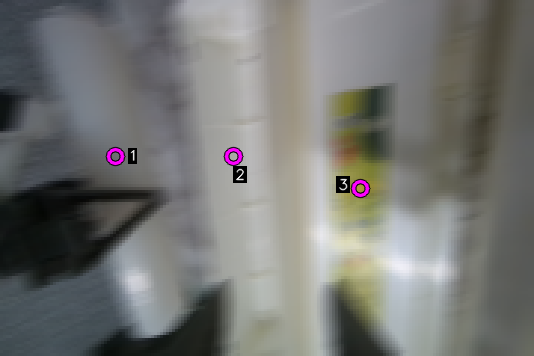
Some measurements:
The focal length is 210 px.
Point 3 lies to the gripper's right.
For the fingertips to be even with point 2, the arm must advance 0.142 m.
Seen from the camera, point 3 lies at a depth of 0.133 m.
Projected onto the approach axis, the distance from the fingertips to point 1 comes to 0.128 m.
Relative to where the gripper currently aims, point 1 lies 0.162 m left and 0.014 m up.
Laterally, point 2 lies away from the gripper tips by 0.050 m left.
